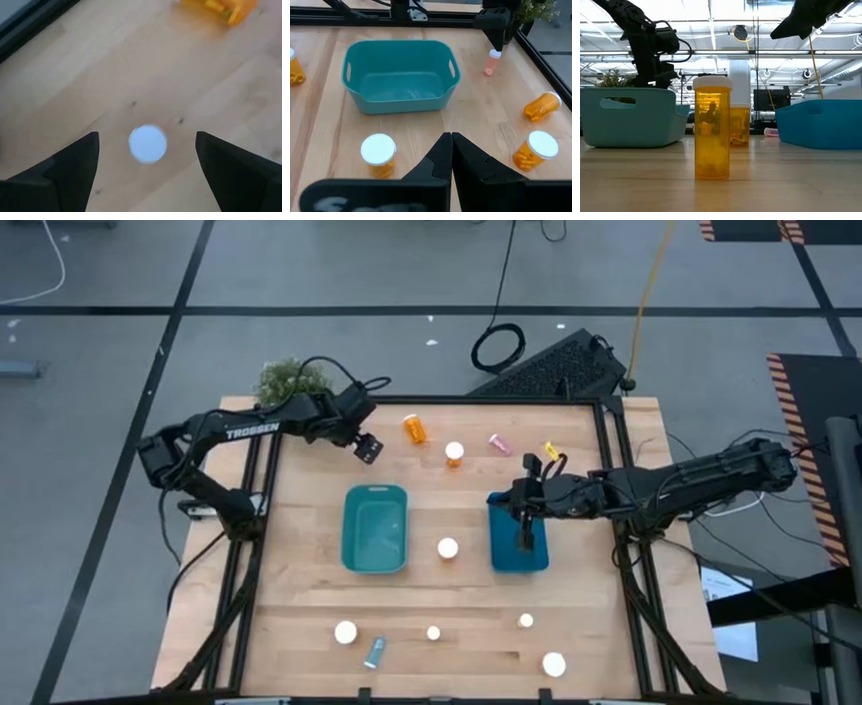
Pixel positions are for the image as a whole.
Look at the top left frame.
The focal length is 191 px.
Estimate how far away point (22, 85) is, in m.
0.204
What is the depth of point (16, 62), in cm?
20.5
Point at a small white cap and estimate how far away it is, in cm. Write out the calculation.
Pixel: (147, 143)
Edge pixels: (147, 124), (147, 164)
Apparent size = 164 - 124 = 40 px
Real size ≈ 2.7 cm
Depth = focal length × real size / apparent size = 191 × 2.7 / 40 = 12.9 cm
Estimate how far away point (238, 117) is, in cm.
18.8
